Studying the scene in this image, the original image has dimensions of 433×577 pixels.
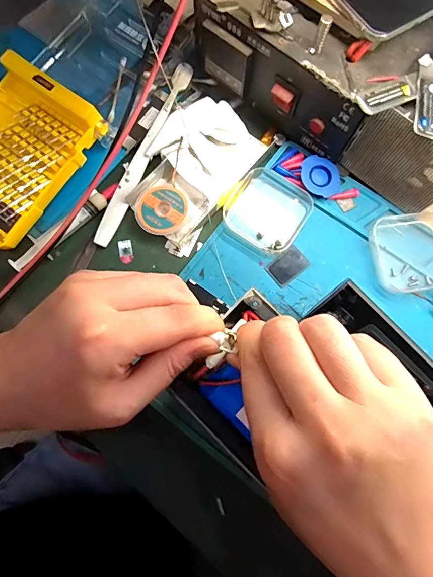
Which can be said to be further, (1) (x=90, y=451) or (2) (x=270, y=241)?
(1) (x=90, y=451)

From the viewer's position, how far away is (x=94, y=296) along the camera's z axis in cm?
18.3

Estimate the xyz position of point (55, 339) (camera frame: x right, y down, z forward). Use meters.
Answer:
(-0.077, 0.023, 0.181)

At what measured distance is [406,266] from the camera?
296 millimetres

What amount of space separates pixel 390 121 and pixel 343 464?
8.64 inches

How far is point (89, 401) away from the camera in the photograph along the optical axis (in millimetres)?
188

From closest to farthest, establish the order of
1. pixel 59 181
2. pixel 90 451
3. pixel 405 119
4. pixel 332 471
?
1. pixel 332 471
2. pixel 405 119
3. pixel 59 181
4. pixel 90 451

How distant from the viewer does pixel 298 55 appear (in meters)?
0.245

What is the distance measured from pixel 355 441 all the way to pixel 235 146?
26.4cm

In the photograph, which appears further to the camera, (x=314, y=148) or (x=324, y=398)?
(x=314, y=148)

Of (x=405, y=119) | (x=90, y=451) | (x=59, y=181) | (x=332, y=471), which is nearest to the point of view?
(x=332, y=471)

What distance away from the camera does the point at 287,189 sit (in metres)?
0.313

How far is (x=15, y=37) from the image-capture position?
0.347 metres

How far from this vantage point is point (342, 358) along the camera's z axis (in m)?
0.156

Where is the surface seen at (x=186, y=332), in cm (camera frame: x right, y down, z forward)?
(-1.6, 2.2, 20.0)

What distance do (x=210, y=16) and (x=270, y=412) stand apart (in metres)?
0.285

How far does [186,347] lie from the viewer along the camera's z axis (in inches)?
8.17

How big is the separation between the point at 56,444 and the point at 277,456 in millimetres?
464

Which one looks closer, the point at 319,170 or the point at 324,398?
the point at 324,398

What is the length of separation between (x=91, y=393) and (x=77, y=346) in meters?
0.028

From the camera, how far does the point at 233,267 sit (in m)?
0.301

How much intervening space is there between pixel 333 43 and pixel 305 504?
283mm

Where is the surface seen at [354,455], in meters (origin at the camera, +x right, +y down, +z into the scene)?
(0.051, 0.060, 0.140)
